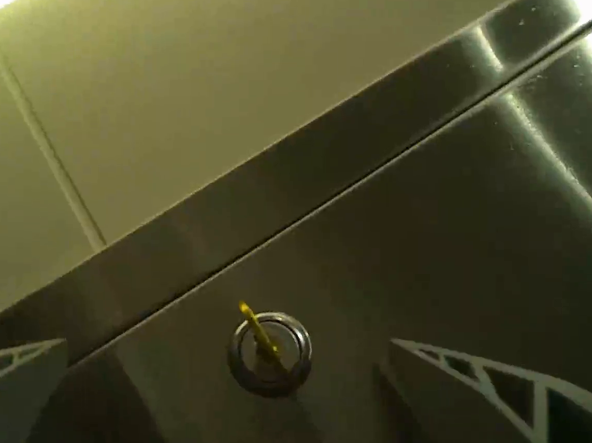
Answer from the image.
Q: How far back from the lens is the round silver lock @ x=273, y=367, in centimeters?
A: About 13.3 centimeters.
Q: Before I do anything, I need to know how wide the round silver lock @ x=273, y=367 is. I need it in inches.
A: About 0.9 inches.
